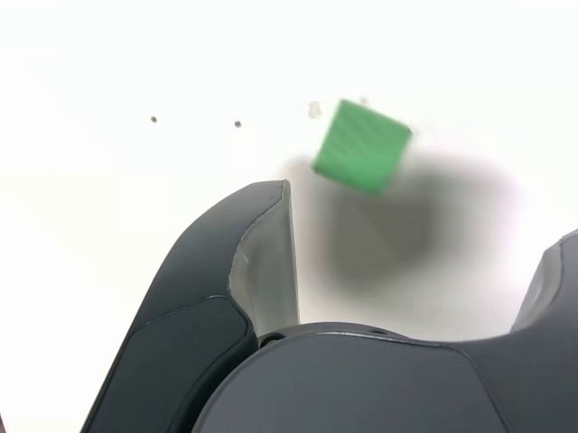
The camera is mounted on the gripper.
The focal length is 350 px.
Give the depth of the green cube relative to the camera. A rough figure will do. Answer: 18 centimeters.
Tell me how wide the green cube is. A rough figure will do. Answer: 4 centimeters.
